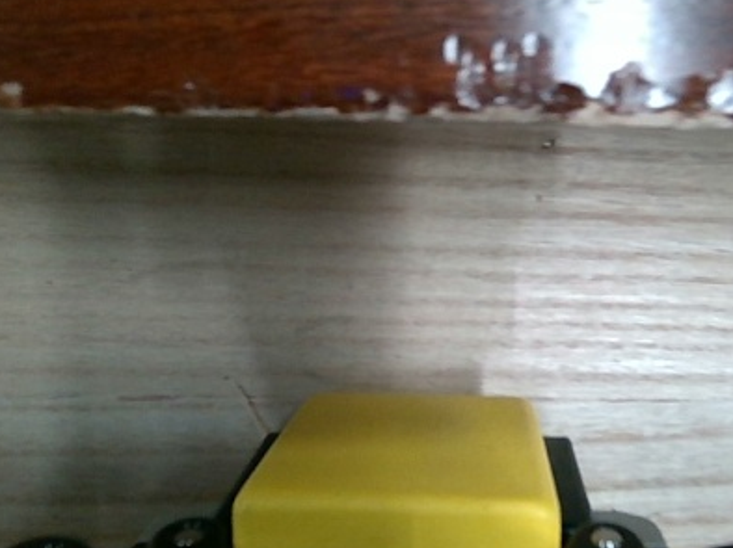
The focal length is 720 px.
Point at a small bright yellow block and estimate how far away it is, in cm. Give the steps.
Location: (397, 519)
Endpoints: (233, 525), (559, 525)
Size in pixels = 559 - 233 = 326 px
Actual size ≈ 5.0 cm
Depth = focal length * actual size / size in pixels = 720 * 5.0 / 326 = 11.0 cm
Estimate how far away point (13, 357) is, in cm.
17.4
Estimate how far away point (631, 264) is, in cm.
18.5
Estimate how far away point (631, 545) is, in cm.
11.3
